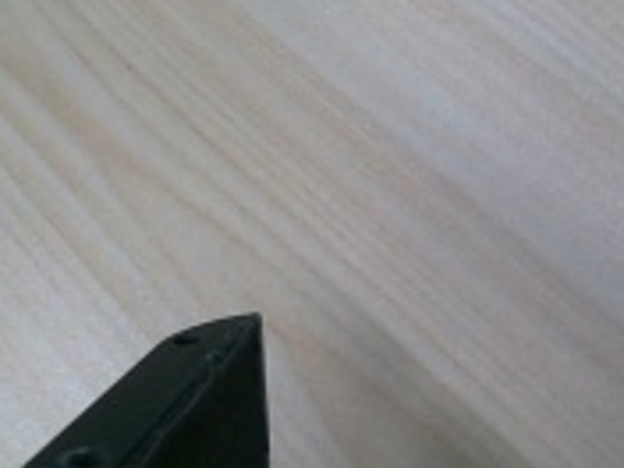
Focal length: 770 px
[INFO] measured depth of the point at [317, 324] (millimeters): 132
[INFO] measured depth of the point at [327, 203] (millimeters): 139
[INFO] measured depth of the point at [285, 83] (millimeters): 151
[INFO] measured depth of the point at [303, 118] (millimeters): 147
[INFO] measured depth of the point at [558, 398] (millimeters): 116
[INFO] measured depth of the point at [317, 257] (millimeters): 137
